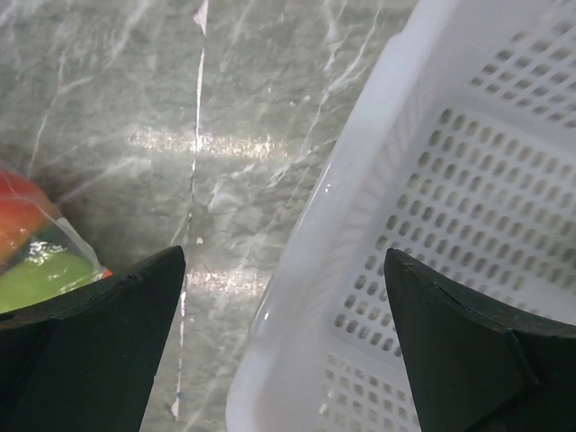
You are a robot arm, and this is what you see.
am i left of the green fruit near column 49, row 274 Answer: No.
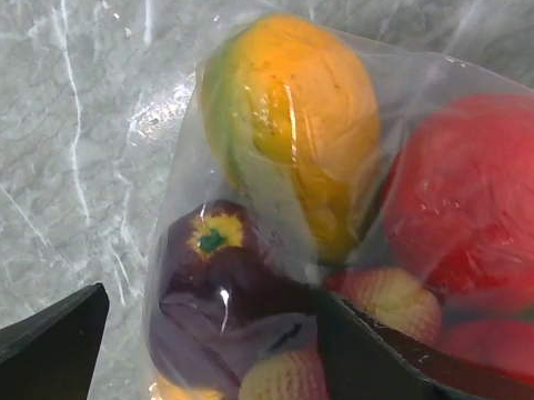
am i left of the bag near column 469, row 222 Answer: Yes.
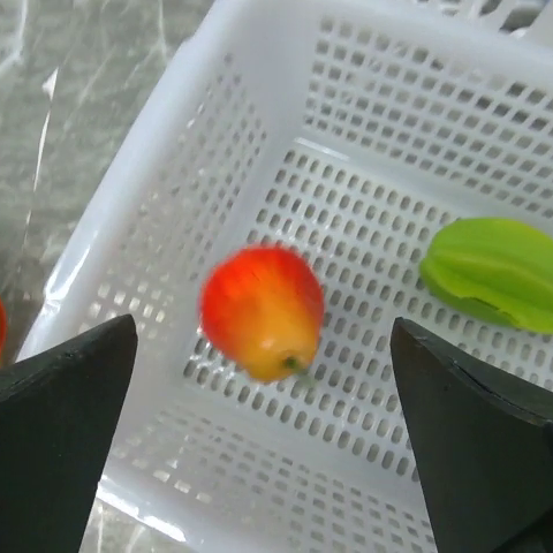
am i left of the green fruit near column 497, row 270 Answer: Yes.
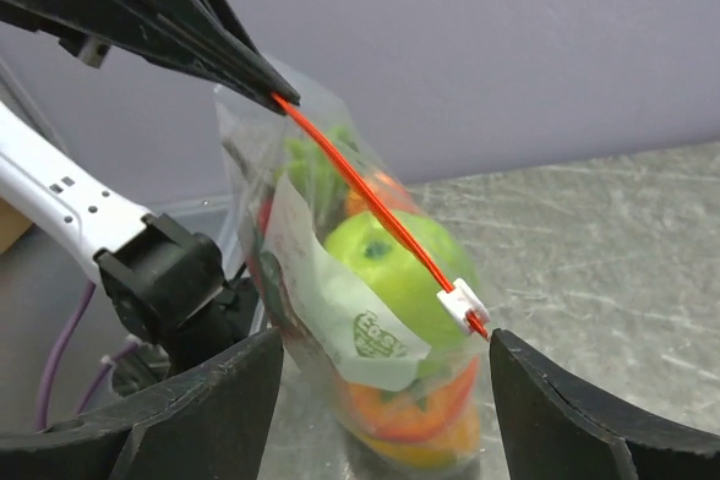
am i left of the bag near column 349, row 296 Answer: No.
